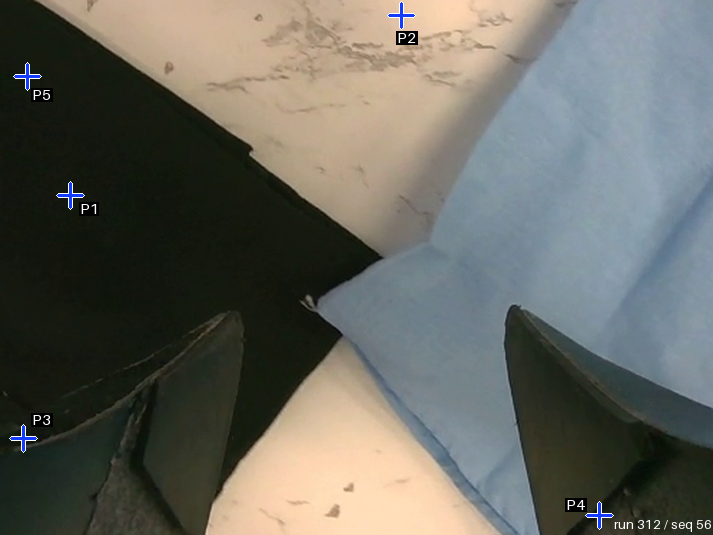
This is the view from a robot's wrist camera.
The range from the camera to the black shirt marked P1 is twenty-one centimetres.
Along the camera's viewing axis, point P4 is nine centimetres out.
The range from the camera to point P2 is twenty-one centimetres.
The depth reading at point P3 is seven centimetres.
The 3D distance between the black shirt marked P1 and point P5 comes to four centimetres.
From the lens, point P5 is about twenty centimetres away.
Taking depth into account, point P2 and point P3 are nineteen centimetres apart.
